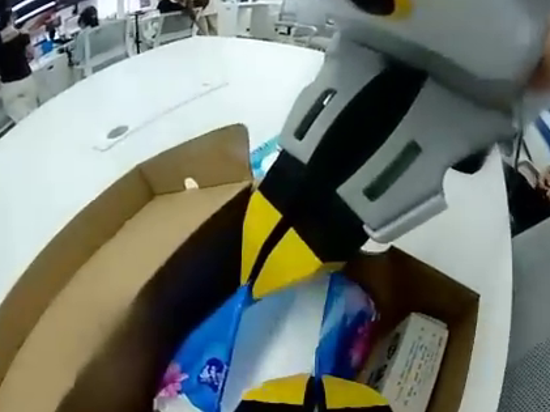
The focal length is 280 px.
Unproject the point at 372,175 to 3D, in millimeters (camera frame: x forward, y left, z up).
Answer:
(93, -34, 11)

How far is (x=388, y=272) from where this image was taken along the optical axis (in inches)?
5.70

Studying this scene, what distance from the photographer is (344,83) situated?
0.343 ft

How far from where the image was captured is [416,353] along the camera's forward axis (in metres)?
0.12

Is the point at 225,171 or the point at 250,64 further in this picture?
the point at 250,64

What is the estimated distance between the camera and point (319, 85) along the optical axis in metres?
0.11

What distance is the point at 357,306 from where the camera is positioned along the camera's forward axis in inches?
5.25

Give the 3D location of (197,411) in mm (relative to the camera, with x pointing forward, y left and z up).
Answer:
(108, 44, -100)

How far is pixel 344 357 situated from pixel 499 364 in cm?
18.2

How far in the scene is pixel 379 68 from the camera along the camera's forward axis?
3.72 inches

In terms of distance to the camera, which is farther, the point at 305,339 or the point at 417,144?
the point at 305,339

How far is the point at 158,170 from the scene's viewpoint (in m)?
0.24

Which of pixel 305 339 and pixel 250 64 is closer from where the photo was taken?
pixel 305 339

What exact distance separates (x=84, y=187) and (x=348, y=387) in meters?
0.37

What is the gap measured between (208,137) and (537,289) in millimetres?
366

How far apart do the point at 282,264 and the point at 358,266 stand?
0.06 m

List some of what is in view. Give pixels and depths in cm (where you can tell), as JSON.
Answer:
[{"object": "blue-and-white soft pack", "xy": [278, 339], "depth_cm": 12.5}, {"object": "open shoe box", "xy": [82, 339]}]

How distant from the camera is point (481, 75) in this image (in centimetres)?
5.4
